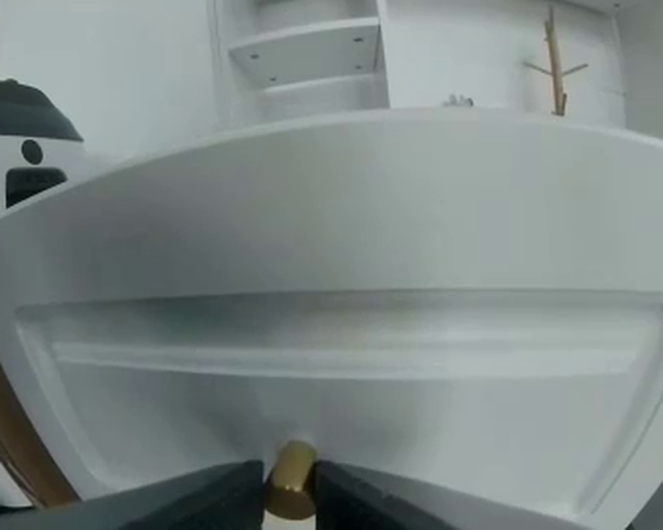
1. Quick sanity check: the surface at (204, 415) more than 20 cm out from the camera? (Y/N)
N
